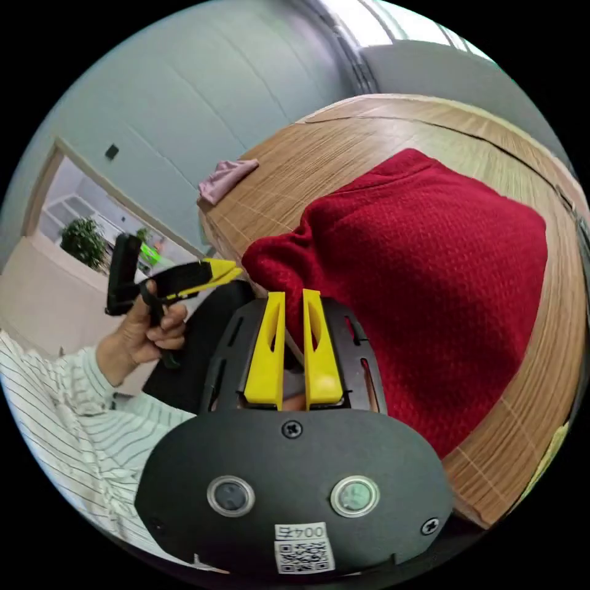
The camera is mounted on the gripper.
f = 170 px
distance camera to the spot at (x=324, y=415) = 1.9 inches
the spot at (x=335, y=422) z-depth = 1.8 inches
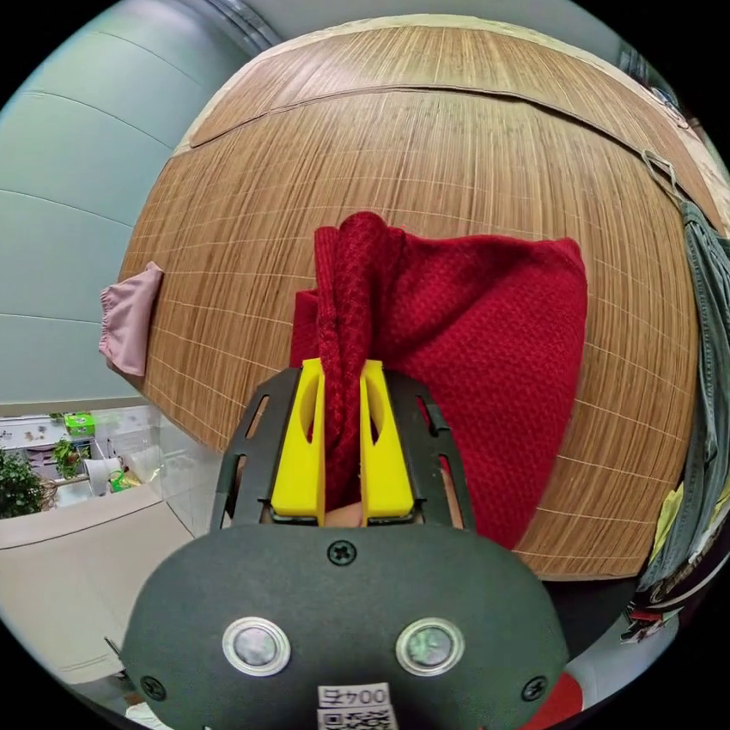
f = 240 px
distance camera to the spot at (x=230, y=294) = 14.5 inches
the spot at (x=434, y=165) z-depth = 10.8 inches
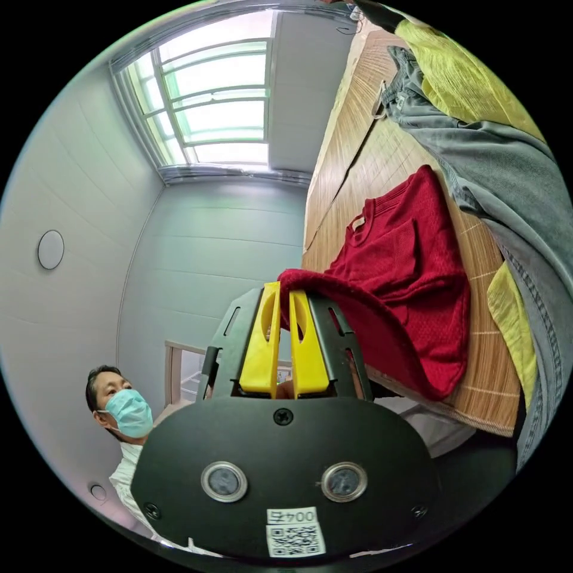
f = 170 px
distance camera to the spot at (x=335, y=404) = 1.9 inches
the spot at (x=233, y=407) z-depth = 1.8 inches
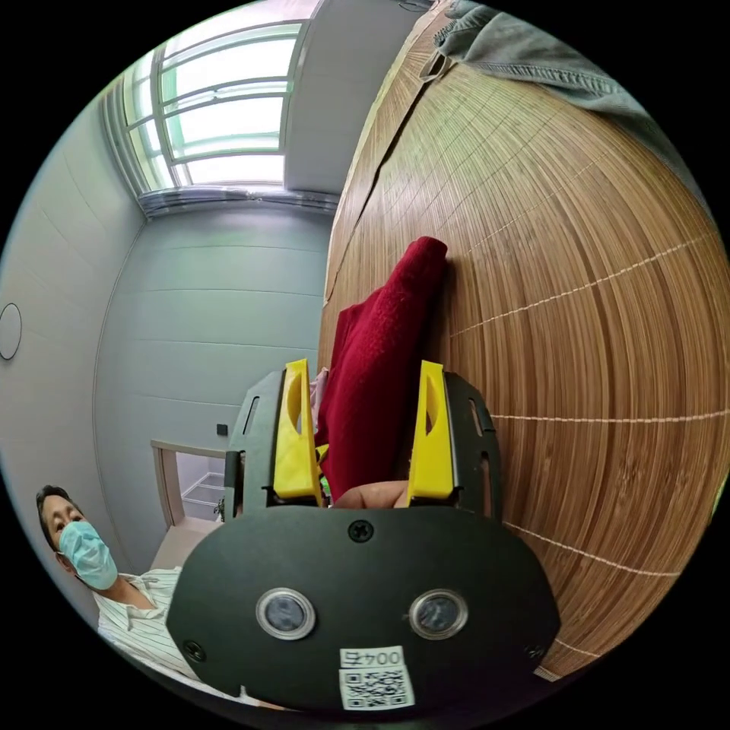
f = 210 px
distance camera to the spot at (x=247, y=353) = 71.7 inches
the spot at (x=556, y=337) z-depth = 3.4 inches
